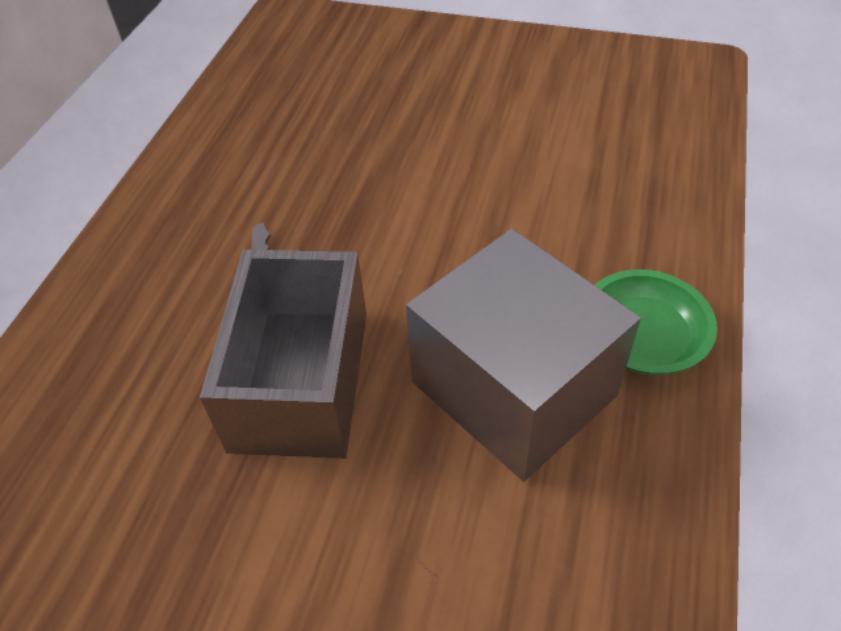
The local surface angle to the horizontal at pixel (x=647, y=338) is 0°.
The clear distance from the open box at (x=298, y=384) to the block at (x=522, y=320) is 2.3 cm.
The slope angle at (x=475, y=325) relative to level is 0°.
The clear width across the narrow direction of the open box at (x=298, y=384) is 3.8 cm.
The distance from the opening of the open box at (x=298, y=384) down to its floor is 3.6 cm.
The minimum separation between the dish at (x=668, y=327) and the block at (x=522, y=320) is 0.5 cm.
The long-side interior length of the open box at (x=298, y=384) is 6.3 cm.
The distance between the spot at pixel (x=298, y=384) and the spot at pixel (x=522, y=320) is 10.0 cm.
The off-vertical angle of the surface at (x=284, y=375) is 90°.
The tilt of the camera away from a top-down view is 39°.
